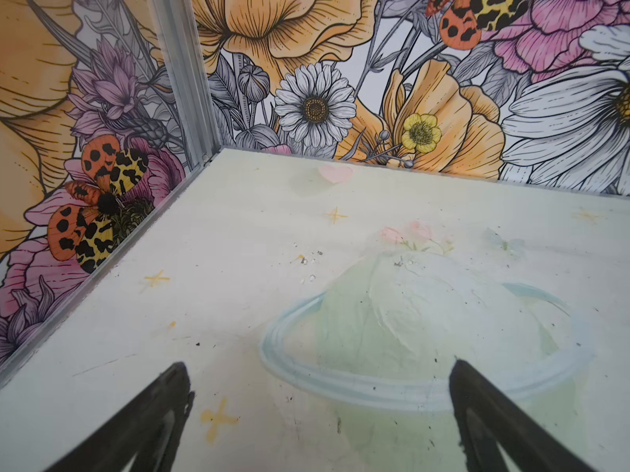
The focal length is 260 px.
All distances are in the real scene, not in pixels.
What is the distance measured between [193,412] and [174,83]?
15.90 inches

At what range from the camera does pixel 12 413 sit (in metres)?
0.178

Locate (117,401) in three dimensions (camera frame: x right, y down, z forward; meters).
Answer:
(-0.131, 0.103, 0.183)

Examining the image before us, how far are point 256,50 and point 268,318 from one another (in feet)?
1.160

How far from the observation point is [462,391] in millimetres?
89

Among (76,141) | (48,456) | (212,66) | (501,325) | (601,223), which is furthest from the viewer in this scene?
(212,66)

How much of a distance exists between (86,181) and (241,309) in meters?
0.222

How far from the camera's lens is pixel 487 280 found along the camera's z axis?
258mm

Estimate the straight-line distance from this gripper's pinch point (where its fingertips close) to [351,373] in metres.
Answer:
0.115

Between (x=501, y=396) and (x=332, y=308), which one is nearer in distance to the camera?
(x=501, y=396)

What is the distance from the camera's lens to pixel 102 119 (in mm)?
296

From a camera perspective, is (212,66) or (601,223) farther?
(212,66)

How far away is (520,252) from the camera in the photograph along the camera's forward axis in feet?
0.936

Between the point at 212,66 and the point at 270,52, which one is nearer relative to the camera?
the point at 270,52

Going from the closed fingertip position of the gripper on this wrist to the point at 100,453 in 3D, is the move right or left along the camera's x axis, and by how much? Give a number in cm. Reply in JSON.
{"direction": "left", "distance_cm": 4.9}

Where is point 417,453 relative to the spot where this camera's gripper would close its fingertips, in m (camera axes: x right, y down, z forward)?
(0.062, 0.077, 0.070)

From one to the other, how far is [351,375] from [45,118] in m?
0.336

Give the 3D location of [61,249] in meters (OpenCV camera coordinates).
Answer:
(-0.256, 0.013, 0.275)

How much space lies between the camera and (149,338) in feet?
0.701

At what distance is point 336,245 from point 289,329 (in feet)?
0.334

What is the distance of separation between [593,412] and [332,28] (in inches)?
17.28

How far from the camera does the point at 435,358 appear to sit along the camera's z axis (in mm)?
205

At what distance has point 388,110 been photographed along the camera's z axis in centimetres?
39.2

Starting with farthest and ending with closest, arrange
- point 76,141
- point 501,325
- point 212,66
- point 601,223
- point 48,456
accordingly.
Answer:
point 212,66 > point 601,223 > point 76,141 > point 501,325 > point 48,456

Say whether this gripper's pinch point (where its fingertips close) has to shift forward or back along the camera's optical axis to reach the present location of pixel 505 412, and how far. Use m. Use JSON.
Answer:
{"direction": "back", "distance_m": 0.025}

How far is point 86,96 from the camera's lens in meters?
0.275

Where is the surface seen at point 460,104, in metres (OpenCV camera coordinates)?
(0.207, -0.175, 0.366)
